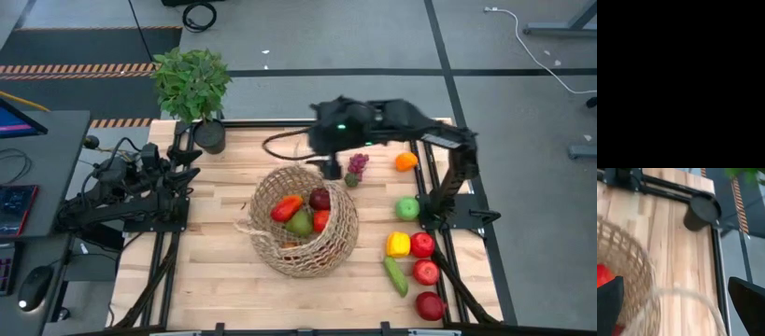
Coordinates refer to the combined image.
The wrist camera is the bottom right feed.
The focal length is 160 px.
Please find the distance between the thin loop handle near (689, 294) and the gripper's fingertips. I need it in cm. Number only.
41.1
